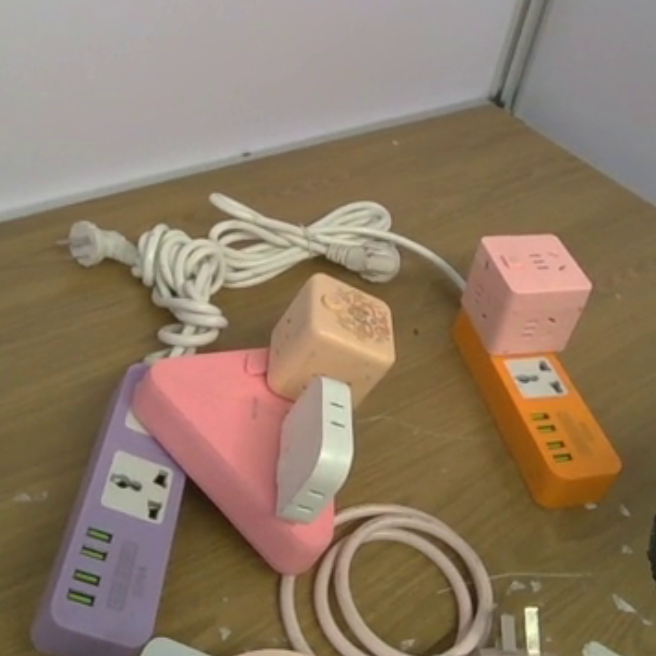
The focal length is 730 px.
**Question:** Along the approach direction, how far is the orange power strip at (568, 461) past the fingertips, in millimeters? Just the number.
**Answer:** 268

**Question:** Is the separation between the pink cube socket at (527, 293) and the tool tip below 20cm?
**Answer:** No.

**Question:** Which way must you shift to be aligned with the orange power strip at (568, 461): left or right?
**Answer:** right

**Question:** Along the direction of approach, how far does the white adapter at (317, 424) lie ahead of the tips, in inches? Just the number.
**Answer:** 8.3

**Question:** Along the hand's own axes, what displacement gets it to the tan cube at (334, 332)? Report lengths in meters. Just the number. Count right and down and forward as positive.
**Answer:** [0.017, 0.133, 0.274]

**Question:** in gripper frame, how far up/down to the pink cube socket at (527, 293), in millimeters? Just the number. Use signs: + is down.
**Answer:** 142

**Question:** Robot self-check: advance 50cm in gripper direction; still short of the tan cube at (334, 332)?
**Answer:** No.

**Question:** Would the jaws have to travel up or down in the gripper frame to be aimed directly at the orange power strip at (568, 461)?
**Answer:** down

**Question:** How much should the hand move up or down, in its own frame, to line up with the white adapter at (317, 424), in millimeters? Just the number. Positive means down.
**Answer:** 147

